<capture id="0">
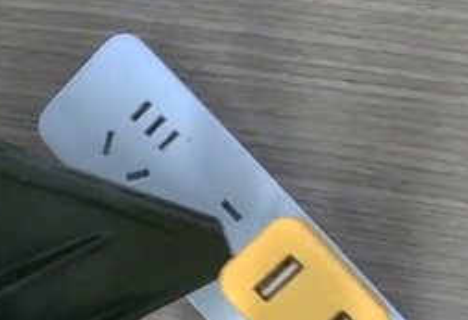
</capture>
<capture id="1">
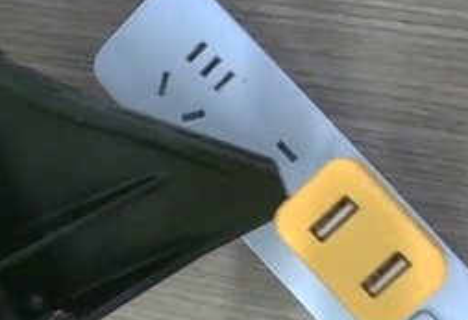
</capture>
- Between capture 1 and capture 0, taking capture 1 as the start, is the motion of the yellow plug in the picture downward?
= yes
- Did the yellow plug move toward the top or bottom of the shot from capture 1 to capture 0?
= bottom
